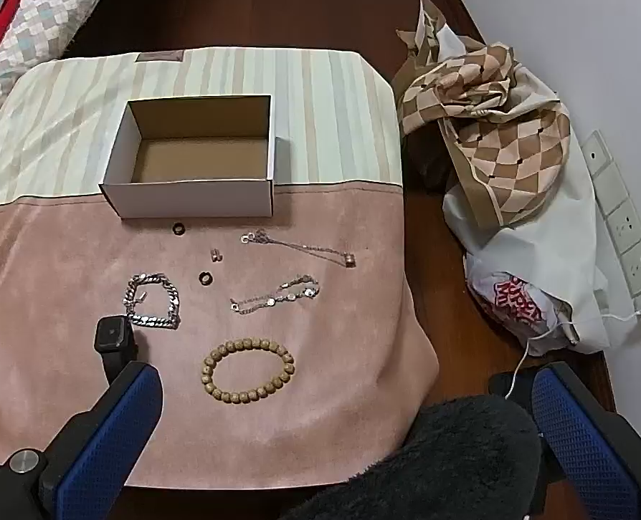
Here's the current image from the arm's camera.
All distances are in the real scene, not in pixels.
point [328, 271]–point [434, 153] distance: 0.575 m
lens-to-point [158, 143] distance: 0.509 m
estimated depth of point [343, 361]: 0.417 m
